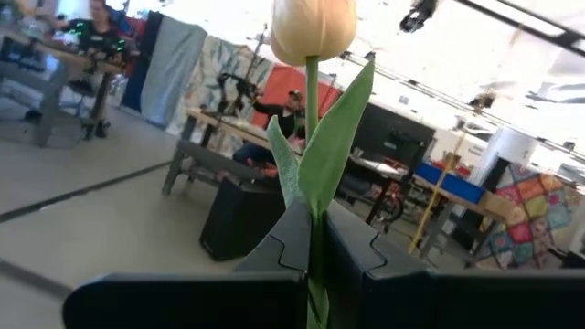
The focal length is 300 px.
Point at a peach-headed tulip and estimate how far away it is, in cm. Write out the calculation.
Pixel: (313, 28)
Edges: (271, 33), (356, 33)
Size in the image = 356 - 271 = 85 px
Actual size ≈ 3.3 cm
Distance = focal length * actual size / size in the image = 300 * 3.3 / 85 = 11.6 cm
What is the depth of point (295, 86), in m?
4.758
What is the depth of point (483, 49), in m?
4.096
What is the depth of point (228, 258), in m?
2.156
